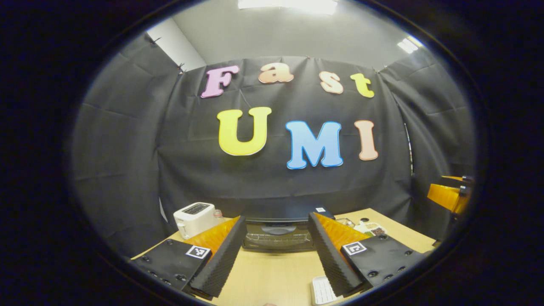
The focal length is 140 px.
What's the depth to the point at x=272, y=76? No need to be exact.

86 cm

distance from the point at x=272, y=76 to the point at x=315, y=110? No need to be exact.

44 cm

I'd like the distance from the camera to the point at x=274, y=150. No need to be exact.

80 cm

distance the point at x=367, y=180 and the point at x=174, y=168
No need to be exact.

136 cm

How far is the point at x=318, y=205 to the point at x=293, y=211? No need to be exact.

12 cm

Looking at this photo, is the point at x=315, y=110 or the point at x=293, y=211 farther from where the picture was taken?

the point at x=315, y=110

Depth estimate for the point at x=367, y=180, please. No need to be exact.

76 cm

Can you tell how far the point at x=318, y=205 is from the camera? No need to be exact.

52 cm

